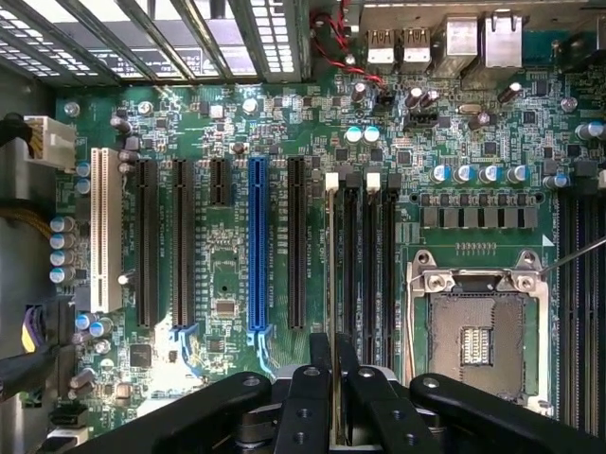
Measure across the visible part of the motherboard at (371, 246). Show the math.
Actual span ~ 26.9 cm
Endpoints: (55, 262), (557, 238)
Span in pixels = sqrt((557 - 55)**2 + (262 - 238)**2) = 503 px
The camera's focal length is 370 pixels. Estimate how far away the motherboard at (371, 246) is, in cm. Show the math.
Depth = focal length * actual span / span in pixels = 370 * 26.9 / 503 = 19.8 cm
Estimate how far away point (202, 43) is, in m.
0.16
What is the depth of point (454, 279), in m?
0.20
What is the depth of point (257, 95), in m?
0.20
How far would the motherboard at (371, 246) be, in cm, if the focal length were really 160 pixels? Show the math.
Depth = focal length * actual span / span in pixels = 160 * 26.9 / 503 = 8.6 cm
